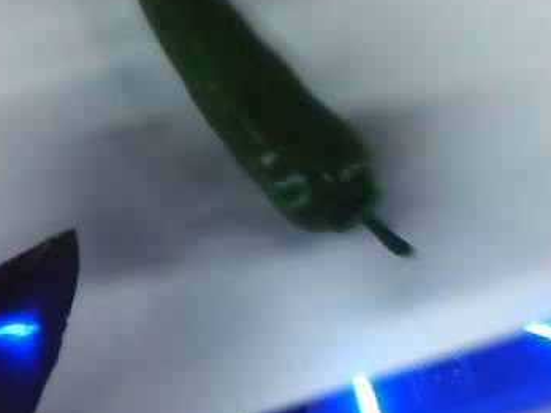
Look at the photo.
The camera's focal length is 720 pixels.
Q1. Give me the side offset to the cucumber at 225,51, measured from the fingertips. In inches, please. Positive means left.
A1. 1.1

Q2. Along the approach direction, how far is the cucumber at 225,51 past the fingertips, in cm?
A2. 7.9

